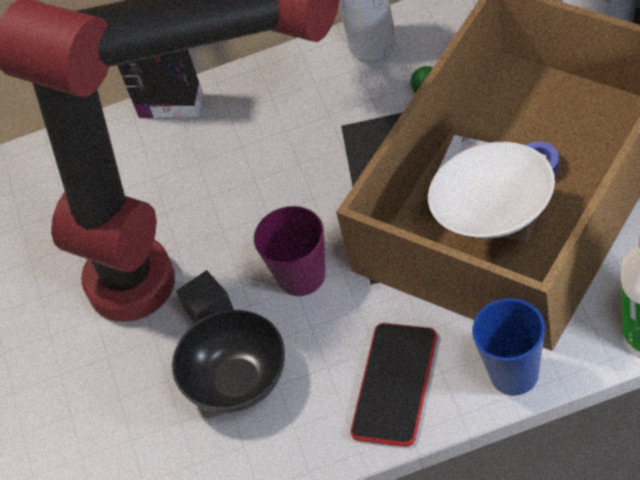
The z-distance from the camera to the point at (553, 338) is 177 centimetres.
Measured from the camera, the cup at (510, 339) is 177 centimetres away.
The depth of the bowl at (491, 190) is 183 centimetres.
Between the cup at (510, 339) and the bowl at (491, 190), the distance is 18 centimetres.
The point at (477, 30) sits 195 centimetres from the camera.
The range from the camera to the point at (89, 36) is 162 centimetres.
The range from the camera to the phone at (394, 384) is 179 centimetres.
